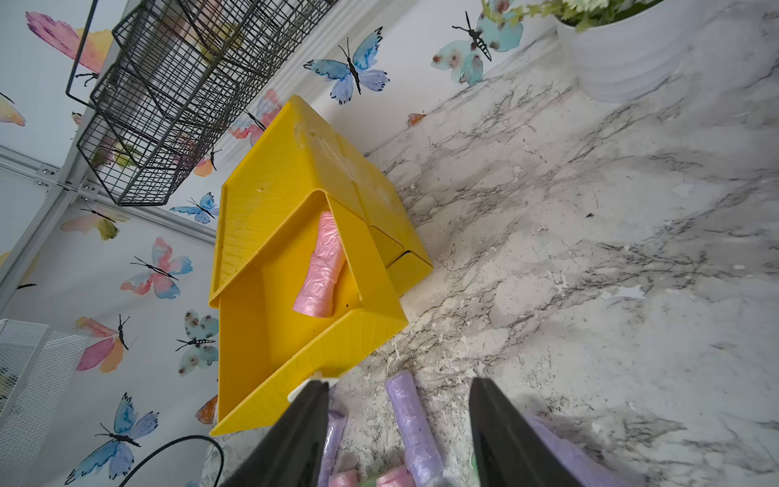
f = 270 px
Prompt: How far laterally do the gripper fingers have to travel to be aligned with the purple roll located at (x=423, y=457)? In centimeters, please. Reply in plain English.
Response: The lateral move that lines the hand up with the purple roll located at (x=423, y=457) is 3.3 centimeters right.

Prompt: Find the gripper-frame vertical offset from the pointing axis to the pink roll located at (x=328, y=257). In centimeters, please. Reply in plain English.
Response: The up/down move of the end effector in its own frame that lines it up with the pink roll located at (x=328, y=257) is 4.7 centimeters down.

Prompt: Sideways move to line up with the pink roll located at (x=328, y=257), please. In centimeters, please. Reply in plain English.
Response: The left/right displacement of the pink roll located at (x=328, y=257) relative to the tool tip is 6.4 centimeters left.

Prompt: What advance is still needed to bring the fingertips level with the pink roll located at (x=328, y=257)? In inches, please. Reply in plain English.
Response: Projected onto the approach axis, the distance from the fingertips to the pink roll located at (x=328, y=257) comes to 6.8 inches.

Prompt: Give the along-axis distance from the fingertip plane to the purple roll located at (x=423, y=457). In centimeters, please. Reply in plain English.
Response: Along the gripper's pointing direction, the purple roll located at (x=423, y=457) lies ahead of the fingertips by 10.5 centimeters.

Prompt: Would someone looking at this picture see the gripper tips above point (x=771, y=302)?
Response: No.

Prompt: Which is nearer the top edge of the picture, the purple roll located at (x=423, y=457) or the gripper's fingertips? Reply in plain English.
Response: The gripper's fingertips are closer to the top edge than the purple roll located at (x=423, y=457).

